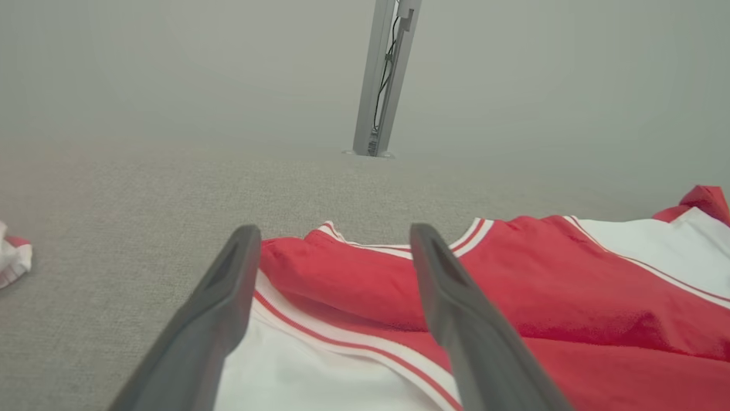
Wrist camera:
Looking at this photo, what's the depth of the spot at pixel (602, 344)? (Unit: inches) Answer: 8.2
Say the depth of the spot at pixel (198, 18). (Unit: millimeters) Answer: 601
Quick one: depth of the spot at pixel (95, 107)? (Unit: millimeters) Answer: 660
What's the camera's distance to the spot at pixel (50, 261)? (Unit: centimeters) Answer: 21.7
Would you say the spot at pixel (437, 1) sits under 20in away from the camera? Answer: No.
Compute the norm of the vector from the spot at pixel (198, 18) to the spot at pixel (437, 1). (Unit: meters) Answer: 0.396
